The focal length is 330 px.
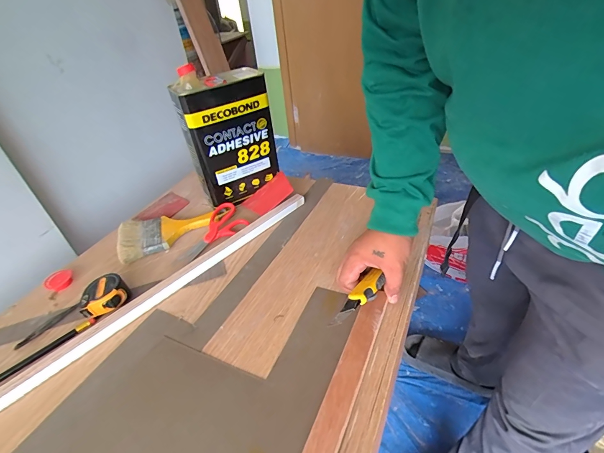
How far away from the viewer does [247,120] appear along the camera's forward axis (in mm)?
620

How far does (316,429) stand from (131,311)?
0.326 m

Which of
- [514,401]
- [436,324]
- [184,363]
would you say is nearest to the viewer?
[184,363]

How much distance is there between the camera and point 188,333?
1.526ft

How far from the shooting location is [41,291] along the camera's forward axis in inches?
22.11

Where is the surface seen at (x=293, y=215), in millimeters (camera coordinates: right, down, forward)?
(-18, -23, 664)

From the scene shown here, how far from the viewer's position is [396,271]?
16.95 inches

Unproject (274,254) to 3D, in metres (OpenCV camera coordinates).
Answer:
(-0.049, 0.050, 0.578)

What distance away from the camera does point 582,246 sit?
9.09 inches

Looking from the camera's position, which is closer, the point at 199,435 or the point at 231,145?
the point at 199,435

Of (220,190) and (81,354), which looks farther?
(220,190)

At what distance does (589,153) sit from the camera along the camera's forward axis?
178 mm

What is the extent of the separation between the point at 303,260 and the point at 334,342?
0.546 feet

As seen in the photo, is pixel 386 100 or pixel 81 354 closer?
pixel 386 100

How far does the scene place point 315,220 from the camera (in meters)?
0.642

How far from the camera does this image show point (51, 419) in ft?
1.290

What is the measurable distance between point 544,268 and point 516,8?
0.360m

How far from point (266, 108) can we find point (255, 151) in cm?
8.8

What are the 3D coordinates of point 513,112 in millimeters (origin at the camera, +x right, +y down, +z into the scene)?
(141, -76, 217)

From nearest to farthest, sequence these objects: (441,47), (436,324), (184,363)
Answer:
(441,47) < (184,363) < (436,324)

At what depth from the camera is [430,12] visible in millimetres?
240

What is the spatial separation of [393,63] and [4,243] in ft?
2.682

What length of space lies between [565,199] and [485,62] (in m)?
0.100
